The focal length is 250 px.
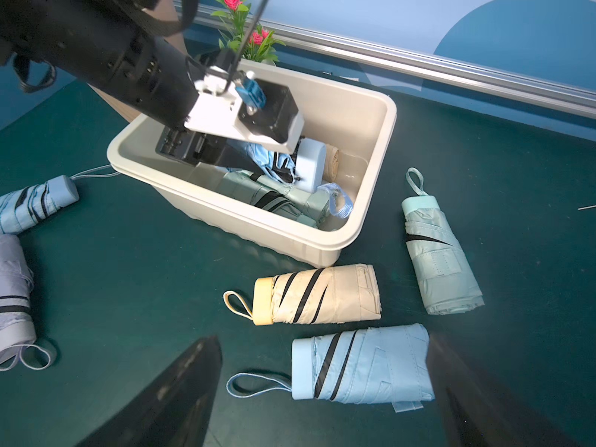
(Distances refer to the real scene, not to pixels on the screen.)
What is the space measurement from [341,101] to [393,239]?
0.206 meters

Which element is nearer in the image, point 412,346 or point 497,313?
point 412,346

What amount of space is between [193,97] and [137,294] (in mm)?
277

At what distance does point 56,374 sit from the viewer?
33.2 cm

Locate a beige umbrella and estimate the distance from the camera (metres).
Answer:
(322, 294), 0.314 metres

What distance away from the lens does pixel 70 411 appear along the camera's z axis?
1.024 feet

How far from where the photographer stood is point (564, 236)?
36.1 cm

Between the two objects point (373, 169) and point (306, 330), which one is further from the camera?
point (306, 330)

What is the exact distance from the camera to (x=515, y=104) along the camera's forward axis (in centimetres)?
45.8

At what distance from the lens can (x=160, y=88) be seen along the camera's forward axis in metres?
0.207

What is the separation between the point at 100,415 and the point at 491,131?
743mm

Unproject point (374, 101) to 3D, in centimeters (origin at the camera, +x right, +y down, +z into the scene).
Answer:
(10.2, -15.1, 31.8)

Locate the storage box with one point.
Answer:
(257, 236)

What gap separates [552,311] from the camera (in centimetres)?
31.3

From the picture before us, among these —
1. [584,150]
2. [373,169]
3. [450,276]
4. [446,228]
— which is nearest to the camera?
[373,169]

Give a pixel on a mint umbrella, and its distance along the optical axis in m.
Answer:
(273, 197), 0.364 m

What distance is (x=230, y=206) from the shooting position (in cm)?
26.4

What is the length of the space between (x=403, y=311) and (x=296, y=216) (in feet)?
0.631

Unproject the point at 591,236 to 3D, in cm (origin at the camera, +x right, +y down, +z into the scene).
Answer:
(46.4, 2.0, 35.7)

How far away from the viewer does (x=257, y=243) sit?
39.1 centimetres
